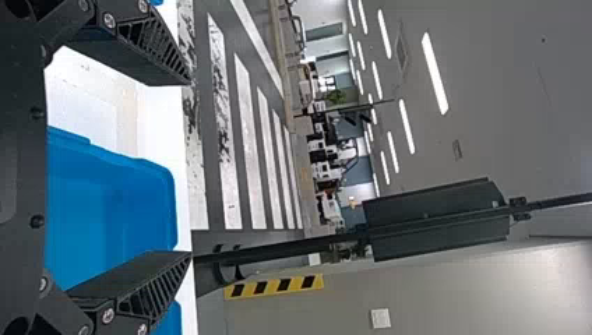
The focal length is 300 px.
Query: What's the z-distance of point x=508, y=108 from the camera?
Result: approximately 2.90 metres
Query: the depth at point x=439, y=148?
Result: approximately 4.99 metres
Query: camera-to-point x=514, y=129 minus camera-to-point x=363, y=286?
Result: approximately 0.62 metres
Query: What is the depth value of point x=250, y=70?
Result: approximately 4.56 metres
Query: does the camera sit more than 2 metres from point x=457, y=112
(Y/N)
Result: Y
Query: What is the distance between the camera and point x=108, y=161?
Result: approximately 0.37 metres
